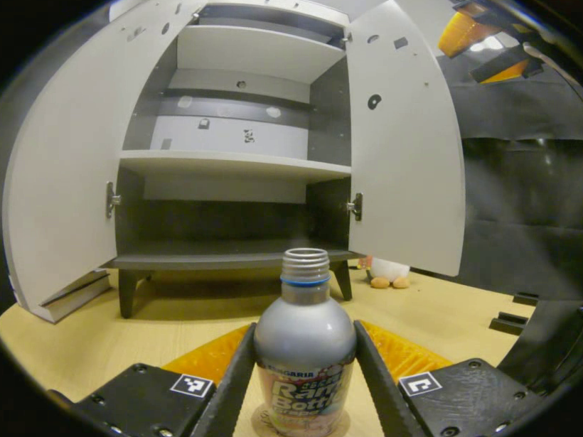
what is distance of the bottle seen at [304, 354] to the camera
(Unit: cm) -> Close to 9.2 cm.
Please compare the wooden tabletop seen at [138, 332] and the surface at [290, 57] and say which is nearer to the camera. -> It's the wooden tabletop seen at [138, 332].
How far back from the lens is the surface at [387, 156]? (Unit: cm) -> That's 35.9 cm.
Figure out whether the surface at [274, 393] or the surface at [440, 233] is nearer the camera. -> The nearer one is the surface at [274, 393].
I need the actual distance from the surface at [466, 204] to the surface at [274, 393], not the on-screen one. (Unit: cm) -> Close to 106.1 cm.
Can you measure the wooden tabletop seen at [138, 332] to the surface at [387, 321]? (Unit: cm) -> Estimated: 44.4 cm.
I want the one farther from the camera, the surface at [387, 321] or the surface at [245, 227]. -> The surface at [245, 227] is the more distant one.
